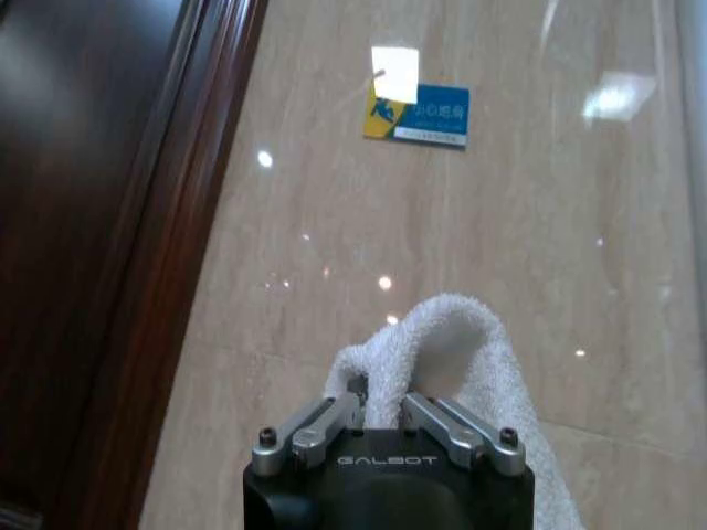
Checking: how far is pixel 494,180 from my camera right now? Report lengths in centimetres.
It's roughly 40.1 centimetres from the lens.

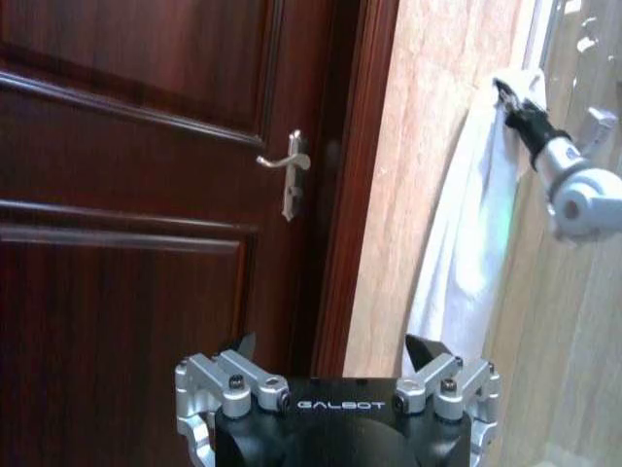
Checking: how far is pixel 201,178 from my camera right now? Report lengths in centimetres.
It's roughly 60.4 centimetres from the lens.

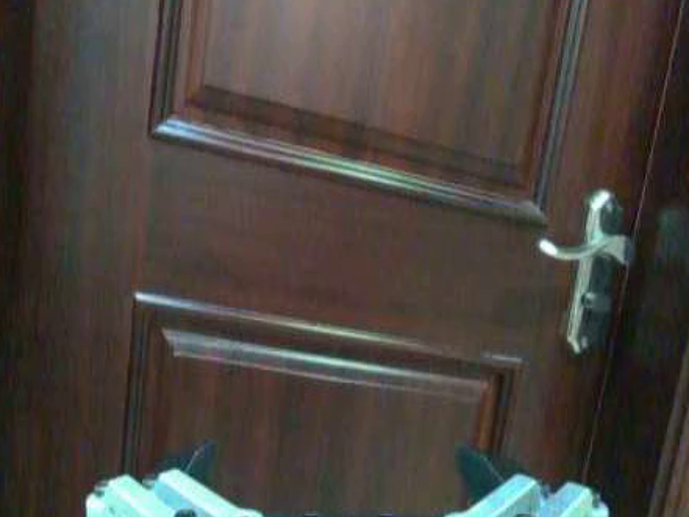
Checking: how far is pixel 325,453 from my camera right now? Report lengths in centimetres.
It's roughly 58.4 centimetres from the lens.

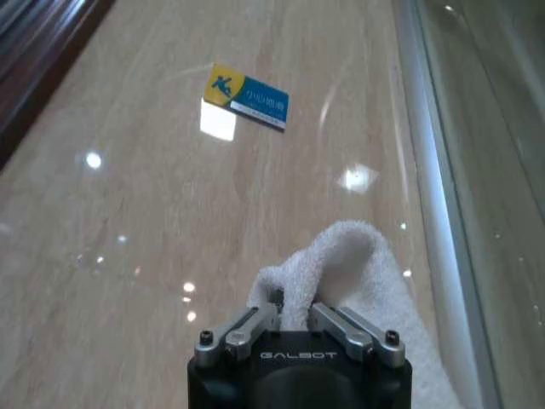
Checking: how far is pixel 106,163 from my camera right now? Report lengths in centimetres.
It's roughly 31.8 centimetres from the lens.

